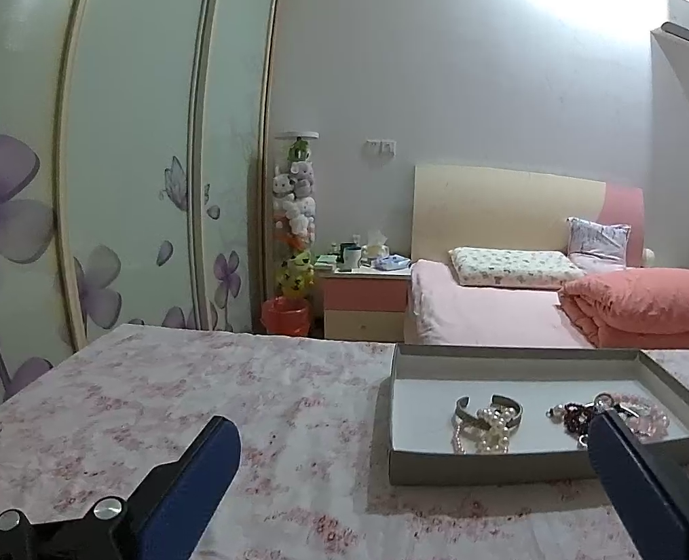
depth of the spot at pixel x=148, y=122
About 1.21 metres.

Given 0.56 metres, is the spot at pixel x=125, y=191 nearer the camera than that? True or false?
False.

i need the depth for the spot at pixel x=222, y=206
About 1.88 metres.

